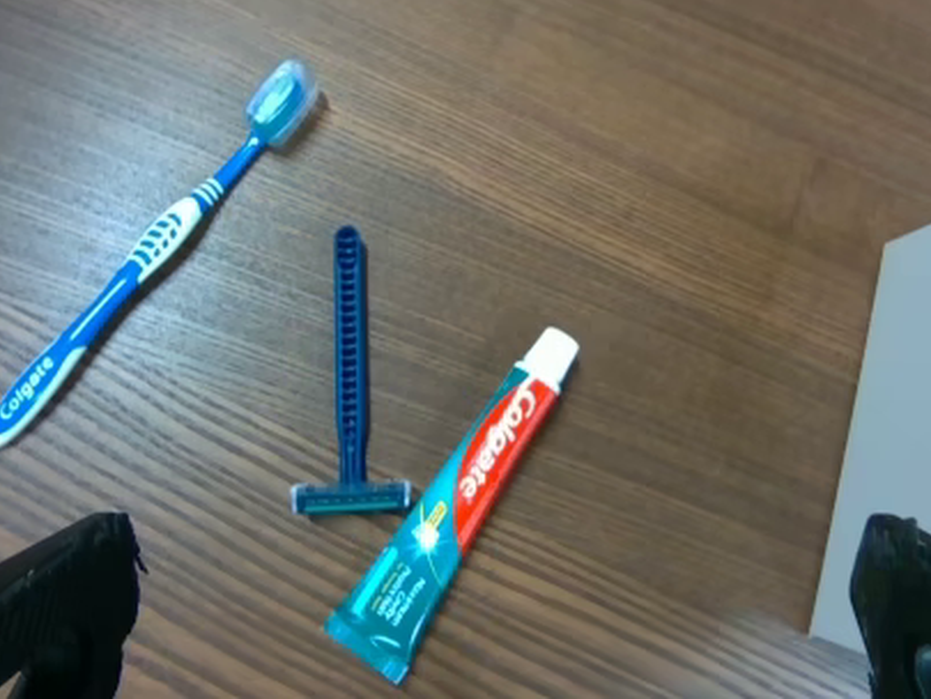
Relative to the gripper's fingertips, the blue-and-white toothbrush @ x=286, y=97 is positioned three inches left, zero inches up and nine inches forward.
Along the tool axis, the toothpaste tube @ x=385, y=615 sits beyond the tool tip by five inches.
Relative to my fingers, the toothpaste tube is on my left.
